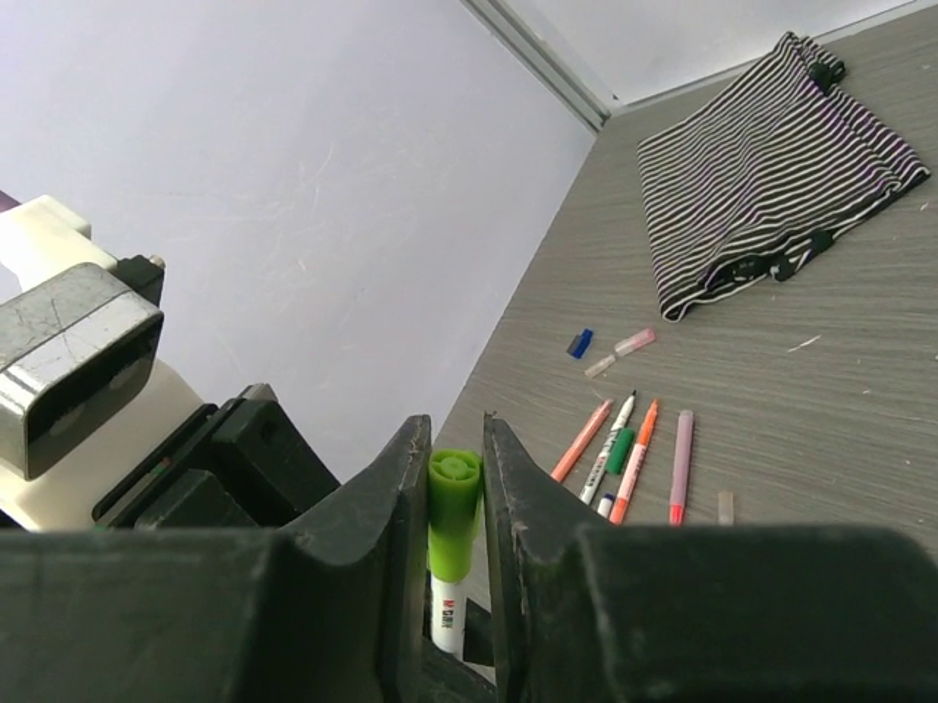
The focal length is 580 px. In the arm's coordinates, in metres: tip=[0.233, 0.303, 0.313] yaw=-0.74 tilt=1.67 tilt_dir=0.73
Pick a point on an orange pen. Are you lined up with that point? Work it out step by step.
Orange pen: pixel (630, 476)
Going straight down, the gripper lands at: (909, 700)
Offset right in the image ≈ -0.111 m
Offset up in the image ≈ 0.190 m
Image right, in the arm's axes = (cos(yaw), sin(yaw)) = (cos(-0.74), sin(-0.74)) = (0.738, -0.674)
Image up, in the arm's axes = (-sin(yaw), cos(yaw)) = (0.674, 0.738)
Move = offset right · image right + offset up · image up = -0.111 · (0.738, -0.674) + 0.190 · (0.674, 0.738) = (0.046, 0.215) m
New position = tip + move = (0.233, 0.303) + (0.046, 0.215) = (0.279, 0.518) m
Distance to move = √(0.046² + 0.215²) = 0.220 m
Lined up (within 0.02 m)? 0.220 ≥ 0.02, so no
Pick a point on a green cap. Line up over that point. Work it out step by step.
Green cap: pixel (455, 486)
Going straight down, the gripper lands at: (909, 700)
Offset right in the image ≈ 0.007 m (as if seen from straight overhead; perspective puts the point's pixel left of the landing spot)
Offset up in the image ≈ -0.024 m (as if seen from straight overhead; perspective puts the point's pixel above the landing spot)
Image right, in the arm's axes = (cos(yaw), sin(yaw)) = (cos(-0.74), sin(-0.74)) = (0.738, -0.674)
Image up, in the arm's axes = (-sin(yaw), cos(yaw)) = (0.674, 0.738)
Move = offset right · image right + offset up · image up = 0.007 · (0.738, -0.674) + (-0.024) · (0.674, 0.738) = (-0.011, -0.022) m
New position = tip + move = (0.233, 0.303) + (-0.011, -0.022) = (0.222, 0.281) m
Distance to move = √((-0.011)² + (-0.022)²) = 0.025 m
Lined up before the move (within 0.02 m)? 0.025 ≥ 0.02, so no
